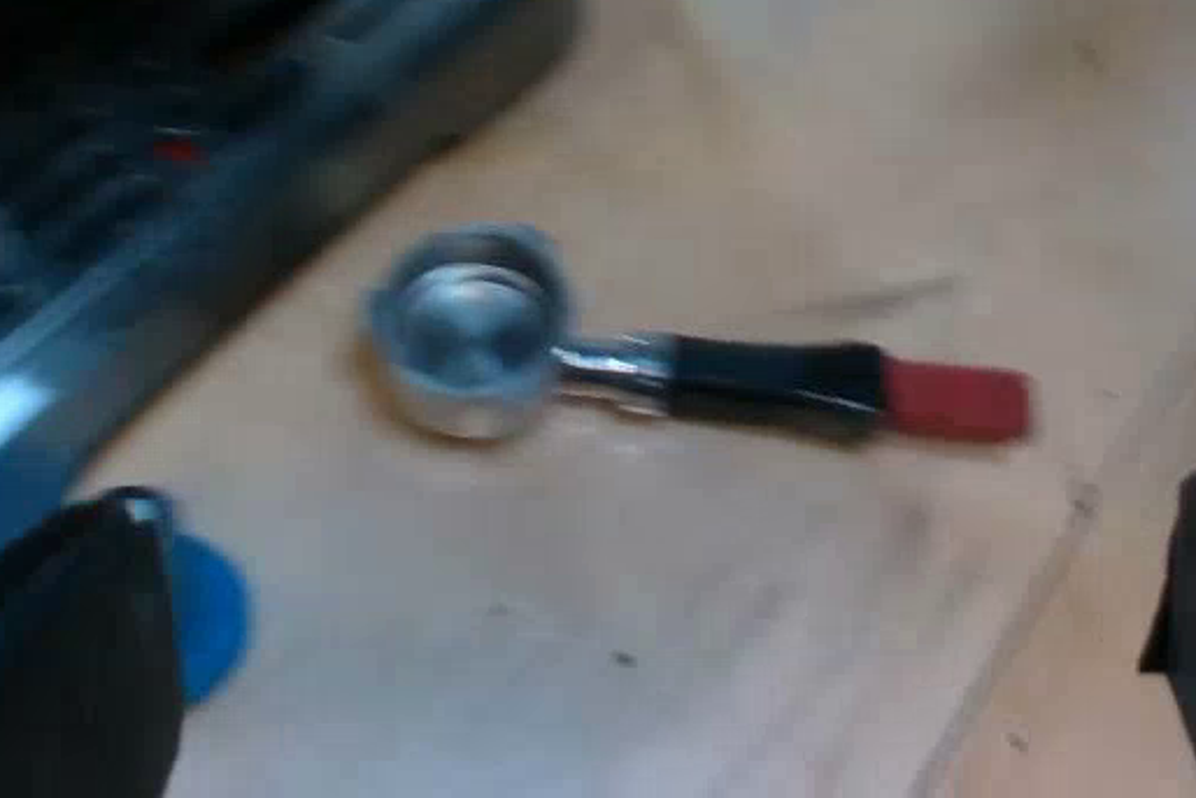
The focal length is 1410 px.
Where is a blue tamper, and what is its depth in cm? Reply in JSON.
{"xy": [208, 617], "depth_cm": 37.7}
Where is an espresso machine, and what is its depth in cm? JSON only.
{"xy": [154, 147], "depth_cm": 41.2}
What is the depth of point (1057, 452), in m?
0.464
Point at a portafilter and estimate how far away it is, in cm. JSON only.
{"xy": [480, 338], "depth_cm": 43.8}
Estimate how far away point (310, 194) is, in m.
0.424
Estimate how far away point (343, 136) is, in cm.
42.9
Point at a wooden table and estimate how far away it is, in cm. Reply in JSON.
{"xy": [852, 101], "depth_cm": 54.0}
